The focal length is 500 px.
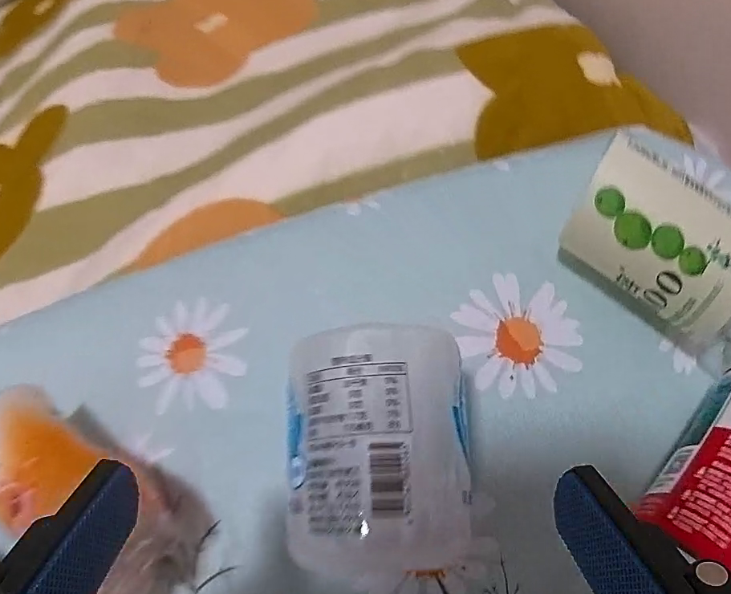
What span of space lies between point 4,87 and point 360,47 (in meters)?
0.610

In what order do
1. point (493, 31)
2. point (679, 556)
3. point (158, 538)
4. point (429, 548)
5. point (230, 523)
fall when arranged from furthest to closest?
point (493, 31) → point (230, 523) → point (158, 538) → point (429, 548) → point (679, 556)

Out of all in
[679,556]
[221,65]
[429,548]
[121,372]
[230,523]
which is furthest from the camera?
[221,65]

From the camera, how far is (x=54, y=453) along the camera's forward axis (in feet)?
0.472

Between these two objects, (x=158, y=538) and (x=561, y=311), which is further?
(x=561, y=311)

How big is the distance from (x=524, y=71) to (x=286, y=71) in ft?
0.984

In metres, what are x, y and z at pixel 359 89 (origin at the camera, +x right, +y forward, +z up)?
(-0.005, 0.423, 0.189)

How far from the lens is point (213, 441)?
19.4 cm

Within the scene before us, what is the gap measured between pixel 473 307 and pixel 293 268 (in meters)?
0.085

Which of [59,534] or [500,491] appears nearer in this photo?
[59,534]

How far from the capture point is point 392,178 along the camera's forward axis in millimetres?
384

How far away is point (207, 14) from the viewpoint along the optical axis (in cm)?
62.8

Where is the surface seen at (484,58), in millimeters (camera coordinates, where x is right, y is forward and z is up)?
(113, 420, 226)

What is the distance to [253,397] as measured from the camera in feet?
0.663

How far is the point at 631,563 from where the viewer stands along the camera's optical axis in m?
0.072

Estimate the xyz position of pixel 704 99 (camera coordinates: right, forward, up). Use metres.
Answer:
(0.490, 0.550, 0.291)

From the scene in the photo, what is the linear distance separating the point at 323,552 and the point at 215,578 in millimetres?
73

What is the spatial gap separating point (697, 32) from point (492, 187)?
57.4 centimetres

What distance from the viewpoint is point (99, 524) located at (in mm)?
83

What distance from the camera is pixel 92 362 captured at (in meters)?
0.210

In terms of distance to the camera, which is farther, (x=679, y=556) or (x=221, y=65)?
(x=221, y=65)

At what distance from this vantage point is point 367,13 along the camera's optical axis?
600 mm

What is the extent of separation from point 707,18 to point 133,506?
0.779 m
